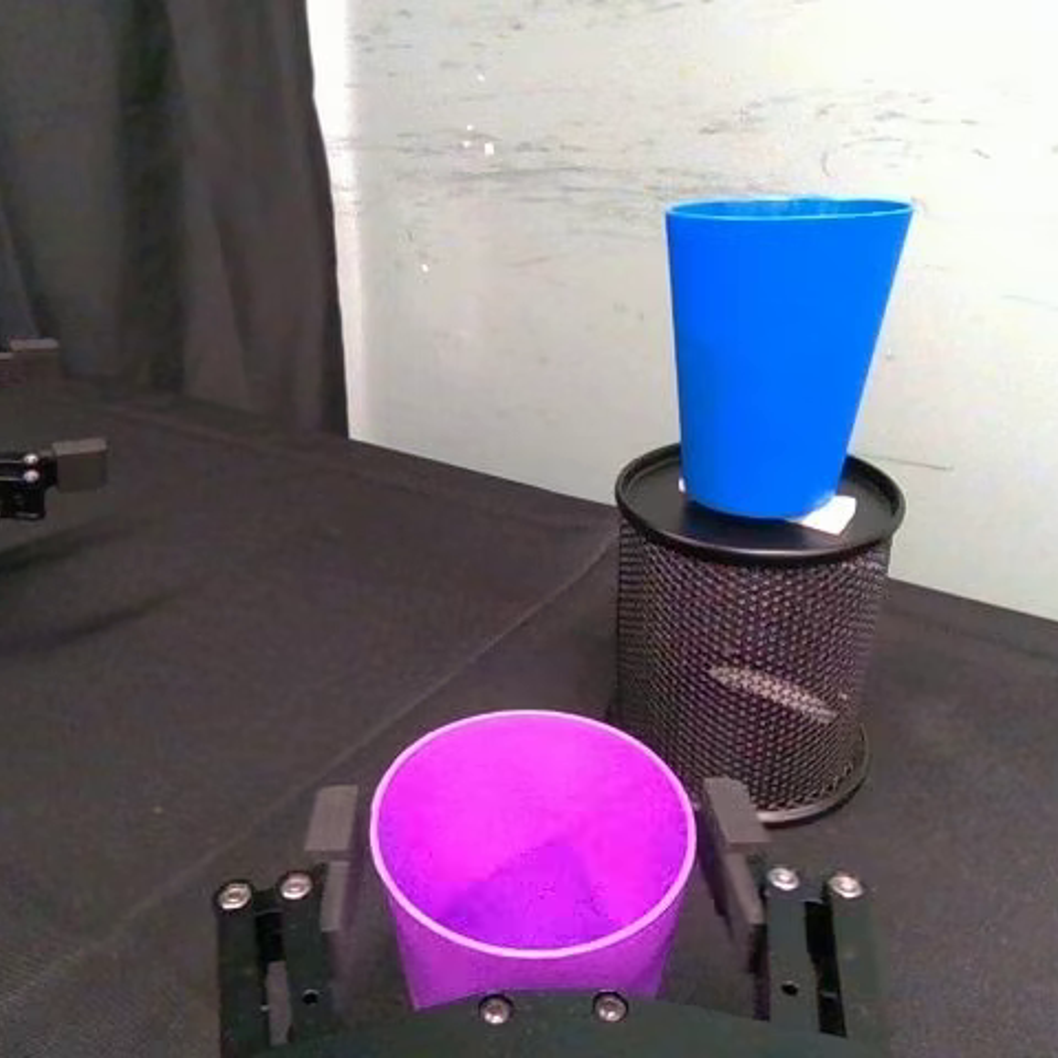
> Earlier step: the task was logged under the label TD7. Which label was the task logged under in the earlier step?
TD7
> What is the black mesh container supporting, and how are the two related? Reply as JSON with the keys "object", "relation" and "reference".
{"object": "blue cup", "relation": "on", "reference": "black mesh container"}
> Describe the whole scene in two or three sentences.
A gripper with dark fingers reaches around a bright purple cup on a surface covered in black cloth. Behind it, a blue cup stands on an upturned black mesh container. A pale, marked wall and a dark curtain fill the background, and part of another dark mechanical device shows at the left edge.
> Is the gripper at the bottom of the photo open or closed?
The gripper is open, with its fingers apart on either side of a cup.
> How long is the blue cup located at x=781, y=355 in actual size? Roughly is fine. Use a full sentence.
The longest visible dimension of the blue cup located at x=781, y=355 is 96 millimeters.
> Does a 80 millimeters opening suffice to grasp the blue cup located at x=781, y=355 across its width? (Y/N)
Y
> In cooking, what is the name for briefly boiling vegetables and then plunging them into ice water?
Blanching
